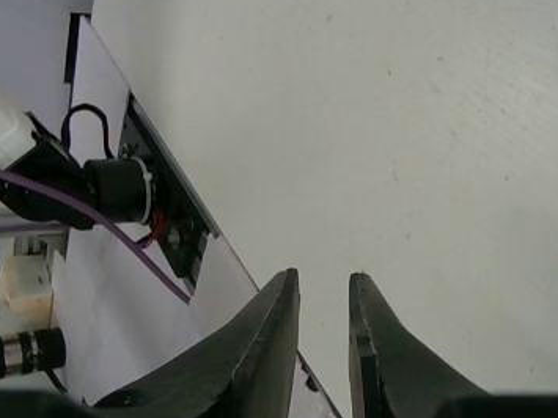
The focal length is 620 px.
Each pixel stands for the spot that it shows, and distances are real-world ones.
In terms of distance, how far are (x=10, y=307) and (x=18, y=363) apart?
106 mm

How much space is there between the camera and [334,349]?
390 mm

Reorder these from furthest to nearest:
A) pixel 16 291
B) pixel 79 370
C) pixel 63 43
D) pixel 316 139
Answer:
pixel 16 291 → pixel 79 370 → pixel 63 43 → pixel 316 139

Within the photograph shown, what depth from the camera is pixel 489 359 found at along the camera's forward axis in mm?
283

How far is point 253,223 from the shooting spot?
47.0 centimetres

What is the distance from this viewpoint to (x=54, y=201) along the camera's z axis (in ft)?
1.802

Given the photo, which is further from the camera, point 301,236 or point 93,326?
point 93,326

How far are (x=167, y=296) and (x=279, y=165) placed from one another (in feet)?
0.843

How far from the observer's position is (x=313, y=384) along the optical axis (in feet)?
1.345

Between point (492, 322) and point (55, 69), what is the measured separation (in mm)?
736

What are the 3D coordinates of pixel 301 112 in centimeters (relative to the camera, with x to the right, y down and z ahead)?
(1.5, -6.4, 40.8)

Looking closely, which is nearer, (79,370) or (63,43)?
(63,43)

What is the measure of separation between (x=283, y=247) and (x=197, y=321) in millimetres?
170

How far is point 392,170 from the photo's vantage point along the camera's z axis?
335 mm

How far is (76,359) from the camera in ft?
3.155

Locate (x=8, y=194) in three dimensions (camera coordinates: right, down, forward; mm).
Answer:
(-220, -12, 532)

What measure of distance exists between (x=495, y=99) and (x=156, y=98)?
415mm

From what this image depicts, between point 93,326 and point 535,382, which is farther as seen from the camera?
point 93,326

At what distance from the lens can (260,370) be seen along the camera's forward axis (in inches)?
3.49

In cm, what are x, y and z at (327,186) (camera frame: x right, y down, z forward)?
(3.1, -1.4, 38.7)

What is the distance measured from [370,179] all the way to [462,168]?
0.070 metres

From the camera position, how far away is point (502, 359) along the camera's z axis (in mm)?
277

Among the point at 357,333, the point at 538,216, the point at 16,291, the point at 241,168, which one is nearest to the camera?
the point at 357,333
